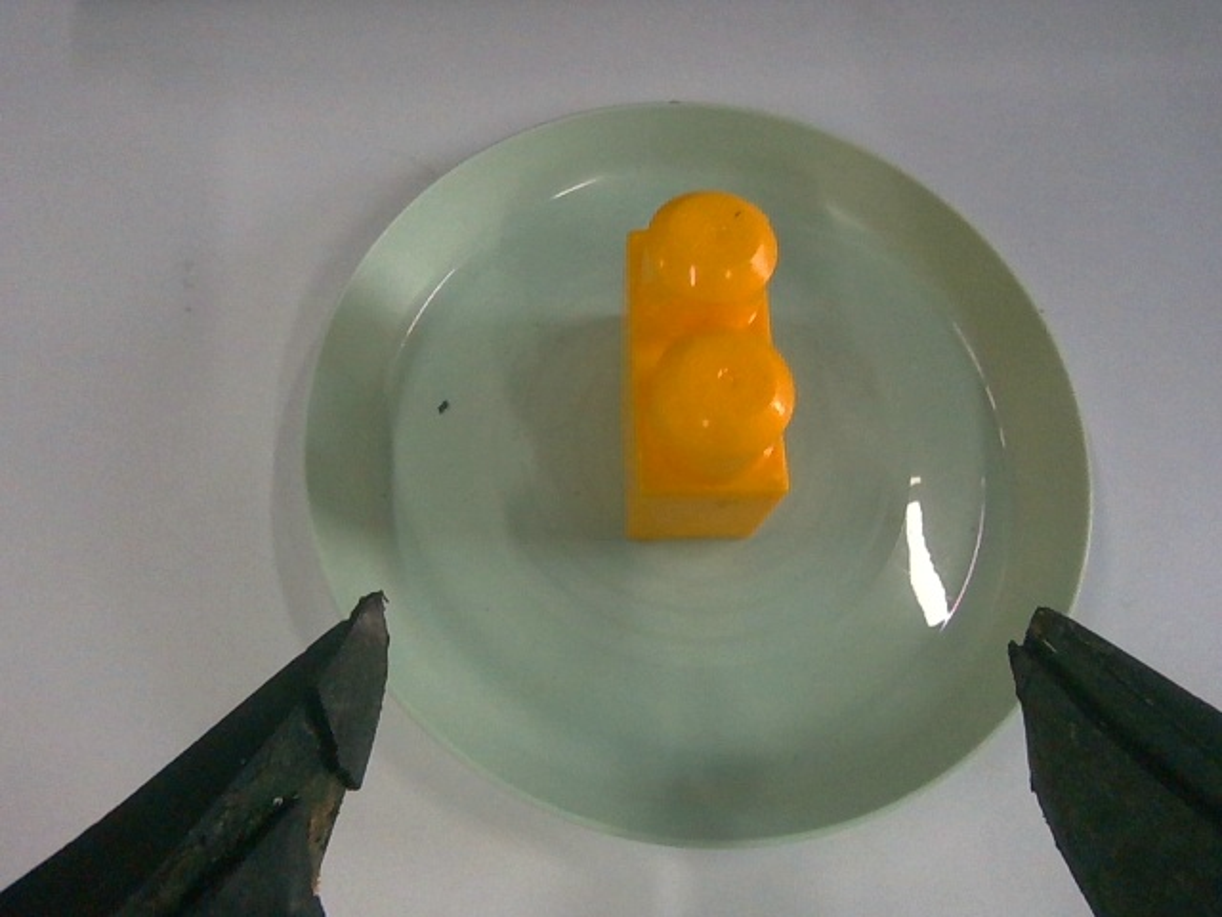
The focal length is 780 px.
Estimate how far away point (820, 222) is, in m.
0.220
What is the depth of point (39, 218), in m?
0.212
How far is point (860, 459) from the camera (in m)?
0.200
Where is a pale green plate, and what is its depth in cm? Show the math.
Location: (480, 230)
Endpoints: (354, 276), (1004, 651)
Apparent size = √((1004 − 354)² + (651 − 276)²) = 750 px
Real size ≈ 18.5 cm
Distance = focal length × real size / apparent size = 780 × 18.5 / 750 = 19.2 cm
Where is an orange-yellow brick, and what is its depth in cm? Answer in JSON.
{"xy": [707, 392], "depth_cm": 14.2}
